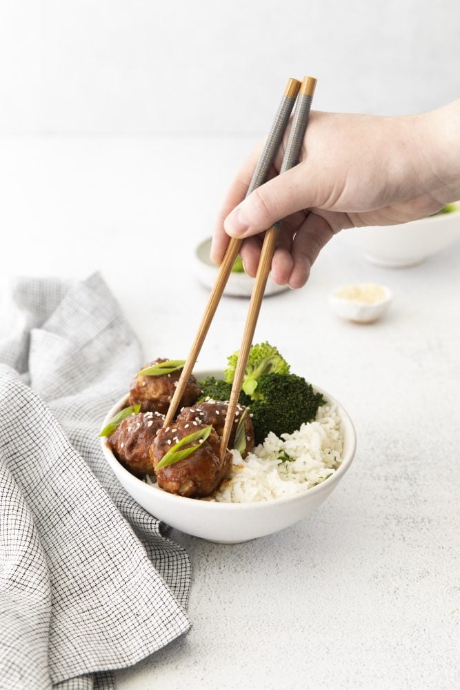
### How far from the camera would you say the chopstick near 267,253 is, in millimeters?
Depth: 648 millimeters.

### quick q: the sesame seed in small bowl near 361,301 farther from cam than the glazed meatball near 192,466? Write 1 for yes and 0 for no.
1

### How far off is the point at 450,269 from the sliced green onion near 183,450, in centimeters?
Just about 51.5 centimeters.

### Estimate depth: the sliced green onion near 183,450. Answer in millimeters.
The camera is 584 millimeters from the sliced green onion near 183,450.

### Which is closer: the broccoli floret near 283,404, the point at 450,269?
the broccoli floret near 283,404

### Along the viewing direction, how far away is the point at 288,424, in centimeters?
Somewhere near 64.5 centimeters.

